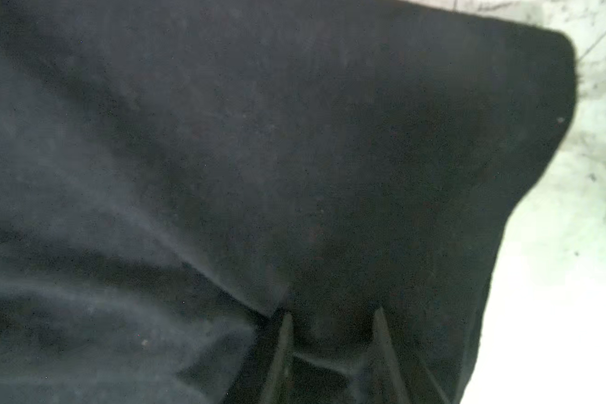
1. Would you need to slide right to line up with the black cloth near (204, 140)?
No.
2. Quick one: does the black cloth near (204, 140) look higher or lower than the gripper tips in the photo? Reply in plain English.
In the photo, the black cloth near (204, 140) appears higher than the gripper tips.
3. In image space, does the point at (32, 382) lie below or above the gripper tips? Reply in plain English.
In the picture, the point at (32, 382) is below the gripper tips.
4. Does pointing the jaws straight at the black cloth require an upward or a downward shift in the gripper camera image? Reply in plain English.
The gripper, to aim squarely at the black cloth, must move in the image up.
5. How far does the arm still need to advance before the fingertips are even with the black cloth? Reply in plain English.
Counting only the direction the gripper points, the black cloth is ahead of the jaw tips by 0.014 m.
